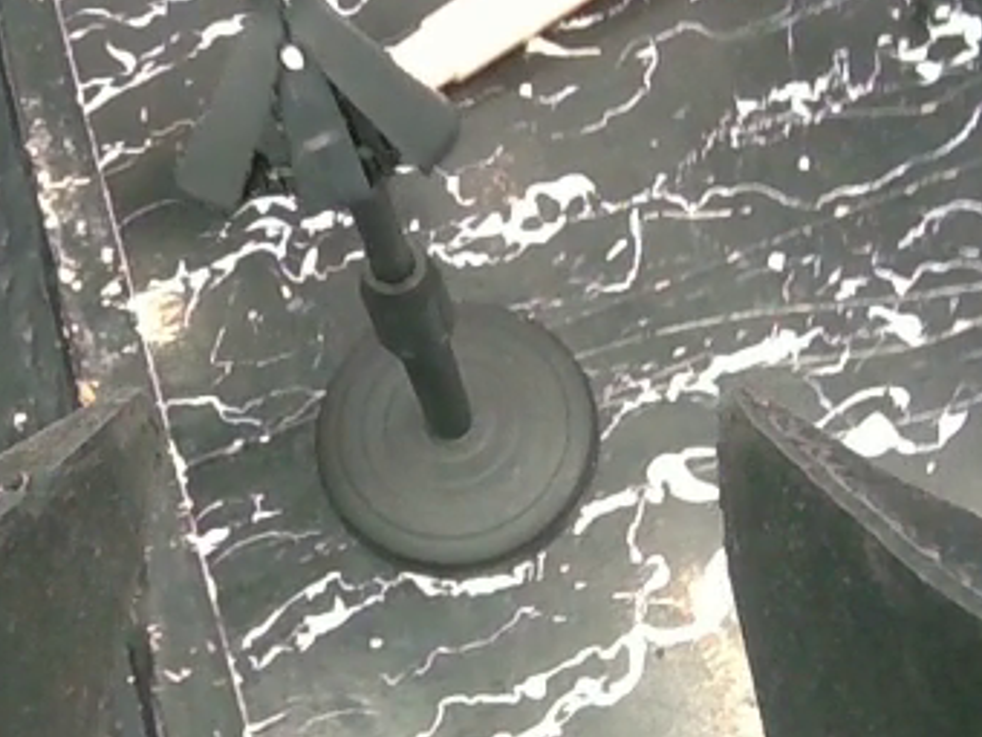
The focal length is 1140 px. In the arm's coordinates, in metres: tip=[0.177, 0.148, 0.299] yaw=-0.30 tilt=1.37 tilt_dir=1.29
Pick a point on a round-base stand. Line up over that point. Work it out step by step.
Round-base stand: pixel (446, 504)
Where the gripper would land: (532, 716)
Error right in the image: about -0.028 m
Error up in the image: about 0.072 m
Image right, in the arm's axes = (cos(yaw), sin(yaw)) = (cos(-0.30), sin(-0.30)) = (0.955, -0.296)
Image up, in the arm's axes = (-sin(yaw), cos(yaw)) = (0.296, 0.955)
Move = error right * image right + error up * image up = -0.028 * (0.955, -0.296) + 0.072 * (0.296, 0.955) = (-0.005, 0.077) m
Target = tip + move = (0.177, 0.148) + (-0.005, 0.077) = (0.172, 0.225) m
Length of the move = sqrt((-0.005)^2 + 0.077^2) = 0.077 m
Already lined up (within 0.02 m)? 0.077 >= 0.02, so no
